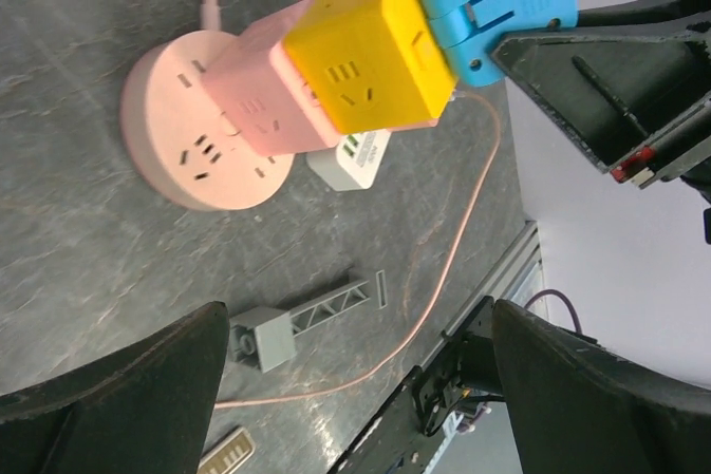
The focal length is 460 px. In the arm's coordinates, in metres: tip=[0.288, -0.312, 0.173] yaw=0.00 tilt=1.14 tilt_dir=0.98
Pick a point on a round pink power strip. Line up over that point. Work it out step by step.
Round pink power strip: at (197, 160)
Spot straight below the gripper: (135, 284)
Gap right in the picture ≈ 0.021 m
Gap up in the picture ≈ 0.067 m
Picture right, in the arm's axes = (cos(yaw), sin(yaw)) = (cos(0.00), sin(0.00)) = (1.000, 0.000)
Picture up, in the arm's axes = (-sin(yaw), cos(yaw)) = (0.000, 1.000)
Move = gap right × picture right + gap up × picture up = 0.021 × (1.000, 0.000) + 0.067 × (0.000, 1.000) = (0.021, 0.067) m
Target = tip + move = (0.288, -0.312) + (0.021, 0.067) = (0.309, -0.245) m
Distance to move = √(0.021² + 0.067²) = 0.070 m
Lined up before moving (within 0.02 m)? 0.070 ≥ 0.02, so no
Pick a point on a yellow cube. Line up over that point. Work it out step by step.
Yellow cube: at (361, 48)
Spot straight below the gripper: (135, 284)
Gap right in the picture ≈ 0.041 m
Gap up in the picture ≈ 0.107 m
Picture right, in the arm's axes = (cos(yaw), sin(yaw)) = (cos(0.00), sin(0.00)) = (1.000, 0.000)
Picture up, in the arm's axes = (-sin(yaw), cos(yaw)) = (0.000, 1.000)
Move = gap right × picture right + gap up × picture up = 0.041 × (1.000, 0.000) + 0.107 × (0.000, 1.000) = (0.041, 0.107) m
Target = tip + move = (0.288, -0.312) + (0.041, 0.107) = (0.329, -0.205) m
Distance to move = √(0.041² + 0.107²) = 0.115 m
Lined up before moving (within 0.02 m)? 0.115 ≥ 0.02, so no
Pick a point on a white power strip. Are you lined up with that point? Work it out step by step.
White power strip: at (342, 164)
Spot straight below the gripper: (135, 284)
Gap right in the picture ≈ 0.137 m
Gap up in the picture ≈ 0.079 m
Picture right, in the arm's axes = (cos(yaw), sin(yaw)) = (cos(0.00), sin(0.00)) = (1.000, 0.000)
Picture up, in the arm's axes = (-sin(yaw), cos(yaw)) = (0.000, 1.000)
Move = gap right × picture right + gap up × picture up = 0.137 × (1.000, 0.000) + 0.079 × (0.000, 1.000) = (0.137, 0.079) m
Target = tip + move = (0.288, -0.312) + (0.137, 0.079) = (0.425, -0.233) m
Distance to move = √(0.137² + 0.079²) = 0.158 m
Lined up (within 0.02 m)? 0.158 ≥ 0.02, so no
